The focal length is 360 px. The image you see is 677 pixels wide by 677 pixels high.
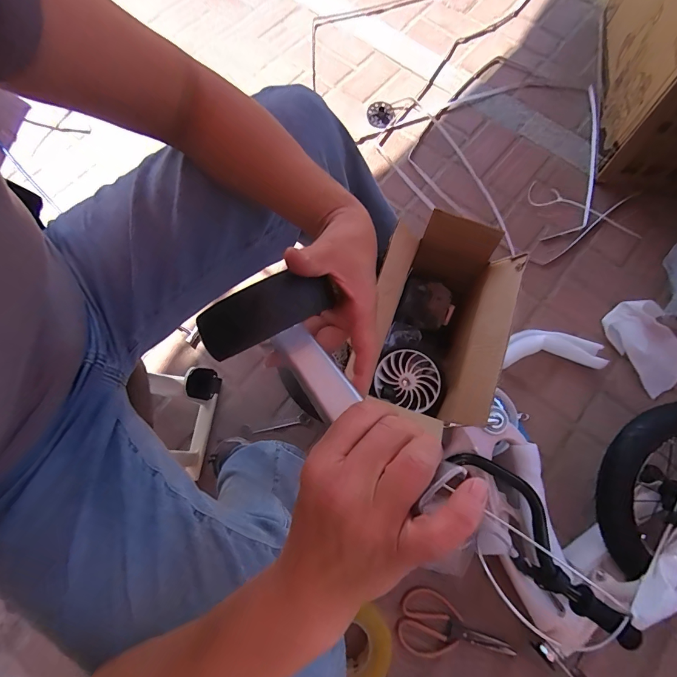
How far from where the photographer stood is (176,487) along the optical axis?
1.239ft

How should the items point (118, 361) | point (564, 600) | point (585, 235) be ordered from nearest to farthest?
point (118, 361)
point (564, 600)
point (585, 235)

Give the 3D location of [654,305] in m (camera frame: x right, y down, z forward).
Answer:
(0.683, -0.072, 0.785)

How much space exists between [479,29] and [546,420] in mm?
1111

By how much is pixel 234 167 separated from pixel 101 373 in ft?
0.824

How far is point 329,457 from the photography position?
0.205m

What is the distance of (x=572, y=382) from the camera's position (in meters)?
0.780

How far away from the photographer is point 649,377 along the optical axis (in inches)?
30.51

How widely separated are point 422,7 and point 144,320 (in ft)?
3.981

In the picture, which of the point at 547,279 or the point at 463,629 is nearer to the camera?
the point at 463,629

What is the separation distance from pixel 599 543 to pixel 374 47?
1.337 meters

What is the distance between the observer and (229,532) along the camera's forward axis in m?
0.348

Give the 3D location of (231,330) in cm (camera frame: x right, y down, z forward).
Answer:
(-8.0, -0.6, 27.2)

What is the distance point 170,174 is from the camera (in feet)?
1.237

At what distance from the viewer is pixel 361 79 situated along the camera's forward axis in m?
1.058

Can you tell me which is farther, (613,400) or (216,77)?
(613,400)

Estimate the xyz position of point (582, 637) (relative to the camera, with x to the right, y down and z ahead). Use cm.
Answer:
(39.7, 48.8, 59.2)

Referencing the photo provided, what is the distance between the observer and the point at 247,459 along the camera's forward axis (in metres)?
0.611

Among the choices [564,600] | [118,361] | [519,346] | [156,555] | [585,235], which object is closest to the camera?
[156,555]

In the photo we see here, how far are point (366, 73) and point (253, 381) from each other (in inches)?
37.20

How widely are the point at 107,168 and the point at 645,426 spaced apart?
138.7cm

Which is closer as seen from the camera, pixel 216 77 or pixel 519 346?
pixel 216 77

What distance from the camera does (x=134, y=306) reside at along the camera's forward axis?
1.365 feet
